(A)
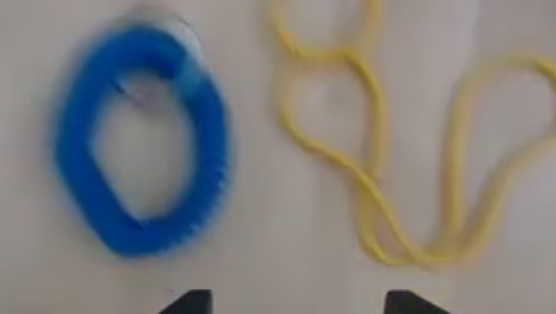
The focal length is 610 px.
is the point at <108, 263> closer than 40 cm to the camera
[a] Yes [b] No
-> a
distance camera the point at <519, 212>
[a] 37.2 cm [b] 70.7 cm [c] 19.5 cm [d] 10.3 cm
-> c
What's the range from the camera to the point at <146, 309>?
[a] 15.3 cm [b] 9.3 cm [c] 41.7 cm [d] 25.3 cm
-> a
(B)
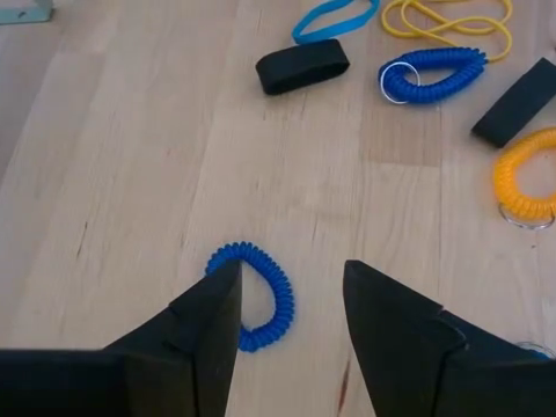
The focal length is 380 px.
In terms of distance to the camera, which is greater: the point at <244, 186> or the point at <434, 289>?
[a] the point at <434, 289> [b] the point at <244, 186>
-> b
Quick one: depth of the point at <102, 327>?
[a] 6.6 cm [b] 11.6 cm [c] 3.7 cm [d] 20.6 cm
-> d
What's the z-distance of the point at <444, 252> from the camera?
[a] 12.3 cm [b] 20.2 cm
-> b
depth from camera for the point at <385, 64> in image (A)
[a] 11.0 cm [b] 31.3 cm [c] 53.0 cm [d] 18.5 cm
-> d
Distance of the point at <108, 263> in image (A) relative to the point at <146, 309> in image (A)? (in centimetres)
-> 1.5 cm.
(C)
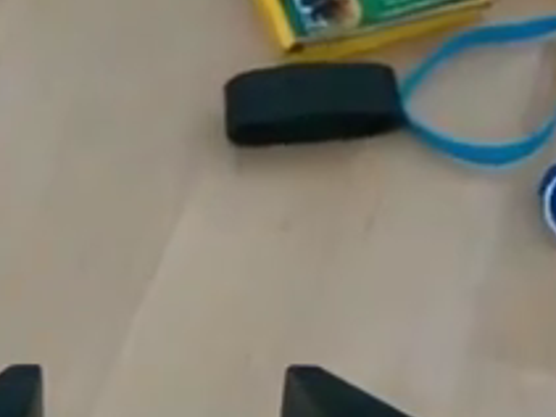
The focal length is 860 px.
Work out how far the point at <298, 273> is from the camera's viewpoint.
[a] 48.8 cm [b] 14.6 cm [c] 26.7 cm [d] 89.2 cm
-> c
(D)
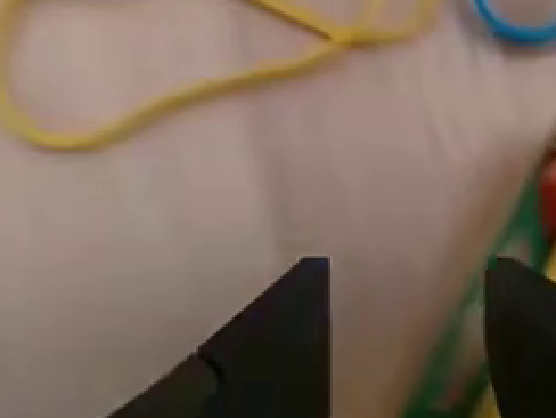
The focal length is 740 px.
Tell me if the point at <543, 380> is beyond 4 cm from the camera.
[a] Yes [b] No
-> a
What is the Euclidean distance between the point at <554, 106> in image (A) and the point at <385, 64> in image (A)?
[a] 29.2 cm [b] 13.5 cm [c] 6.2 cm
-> c
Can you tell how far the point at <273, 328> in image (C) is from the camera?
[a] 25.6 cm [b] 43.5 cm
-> a
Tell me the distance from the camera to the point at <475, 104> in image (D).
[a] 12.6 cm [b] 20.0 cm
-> a
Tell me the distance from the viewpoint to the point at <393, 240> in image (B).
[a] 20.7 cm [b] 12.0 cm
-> a
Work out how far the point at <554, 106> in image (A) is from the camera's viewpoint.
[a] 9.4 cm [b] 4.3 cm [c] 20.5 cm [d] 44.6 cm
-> c
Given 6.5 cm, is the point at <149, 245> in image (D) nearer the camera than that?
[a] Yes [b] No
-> b
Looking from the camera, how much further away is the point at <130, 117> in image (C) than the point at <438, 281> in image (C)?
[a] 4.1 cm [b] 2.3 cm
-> a
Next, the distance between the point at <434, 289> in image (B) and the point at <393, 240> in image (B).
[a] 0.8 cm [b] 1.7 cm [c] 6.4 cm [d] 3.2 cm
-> d
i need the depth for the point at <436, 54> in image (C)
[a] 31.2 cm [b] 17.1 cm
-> a
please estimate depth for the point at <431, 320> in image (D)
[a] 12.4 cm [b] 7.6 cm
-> a
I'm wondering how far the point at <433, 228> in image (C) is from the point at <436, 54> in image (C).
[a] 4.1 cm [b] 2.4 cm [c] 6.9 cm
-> c
